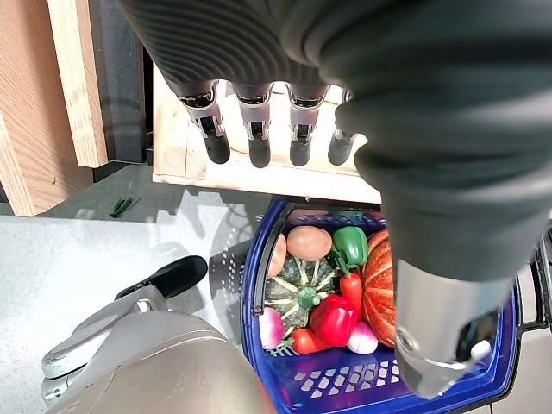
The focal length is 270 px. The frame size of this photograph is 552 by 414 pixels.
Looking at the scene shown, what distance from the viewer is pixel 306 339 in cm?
49.8

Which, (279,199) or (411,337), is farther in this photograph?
(279,199)

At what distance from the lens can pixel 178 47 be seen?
7.3cm

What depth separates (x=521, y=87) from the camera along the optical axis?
37 millimetres

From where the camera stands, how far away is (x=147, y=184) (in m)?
0.619

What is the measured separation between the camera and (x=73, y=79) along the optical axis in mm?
190

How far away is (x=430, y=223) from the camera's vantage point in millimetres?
51

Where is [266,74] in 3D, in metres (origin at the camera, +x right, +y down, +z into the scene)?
(-0.004, -0.046, 0.083)

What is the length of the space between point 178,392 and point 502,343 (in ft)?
1.803

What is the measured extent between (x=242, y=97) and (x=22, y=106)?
0.176 m

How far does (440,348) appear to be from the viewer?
62mm

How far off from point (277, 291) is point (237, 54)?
475mm

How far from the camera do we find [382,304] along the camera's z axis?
1.598 feet

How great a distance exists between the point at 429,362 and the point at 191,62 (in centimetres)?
10.3

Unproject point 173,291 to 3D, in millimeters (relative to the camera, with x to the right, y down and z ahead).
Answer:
(-224, 142, 571)

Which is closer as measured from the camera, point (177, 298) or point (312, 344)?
point (312, 344)

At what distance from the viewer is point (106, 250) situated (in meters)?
0.594

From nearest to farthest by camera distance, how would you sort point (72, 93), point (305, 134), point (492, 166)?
1. point (492, 166)
2. point (305, 134)
3. point (72, 93)

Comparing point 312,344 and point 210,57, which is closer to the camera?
point 210,57

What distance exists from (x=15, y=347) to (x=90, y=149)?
1.922 ft

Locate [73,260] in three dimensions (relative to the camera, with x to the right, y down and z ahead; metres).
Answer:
(-0.437, 0.077, 0.577)

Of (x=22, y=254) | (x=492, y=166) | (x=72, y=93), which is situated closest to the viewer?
(x=492, y=166)

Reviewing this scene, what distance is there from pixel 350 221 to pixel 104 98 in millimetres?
396
